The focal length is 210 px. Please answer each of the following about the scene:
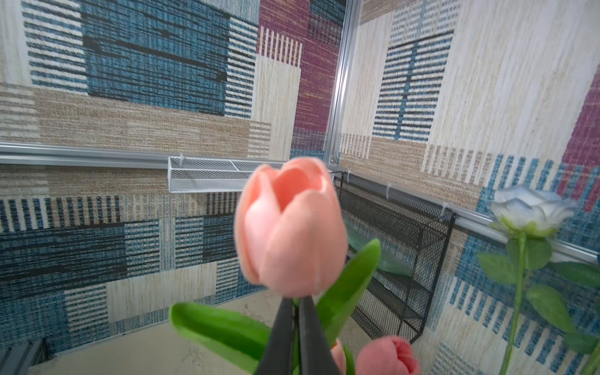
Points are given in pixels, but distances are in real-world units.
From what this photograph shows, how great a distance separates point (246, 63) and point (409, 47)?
405 millimetres

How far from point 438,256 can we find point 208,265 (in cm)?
60.4

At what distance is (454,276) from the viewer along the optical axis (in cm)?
46.0

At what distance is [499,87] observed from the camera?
37.9cm

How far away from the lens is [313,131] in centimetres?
70.4

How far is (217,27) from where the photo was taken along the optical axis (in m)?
0.485

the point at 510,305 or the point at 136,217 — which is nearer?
the point at 510,305

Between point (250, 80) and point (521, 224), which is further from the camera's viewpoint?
point (250, 80)

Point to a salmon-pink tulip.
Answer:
(294,227)

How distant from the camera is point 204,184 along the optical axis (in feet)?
1.628

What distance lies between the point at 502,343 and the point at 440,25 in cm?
60.7

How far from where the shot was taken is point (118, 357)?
45.3 cm

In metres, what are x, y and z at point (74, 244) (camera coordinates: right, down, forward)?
(-0.483, 0.119, 0.457)

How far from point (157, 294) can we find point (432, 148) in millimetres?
784

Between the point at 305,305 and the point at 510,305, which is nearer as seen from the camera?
the point at 305,305

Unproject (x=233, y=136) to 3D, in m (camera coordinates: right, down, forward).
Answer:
(-0.170, -0.125, 0.571)

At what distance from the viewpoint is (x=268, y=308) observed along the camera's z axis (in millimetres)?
628

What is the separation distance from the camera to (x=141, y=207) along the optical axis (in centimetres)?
50.5
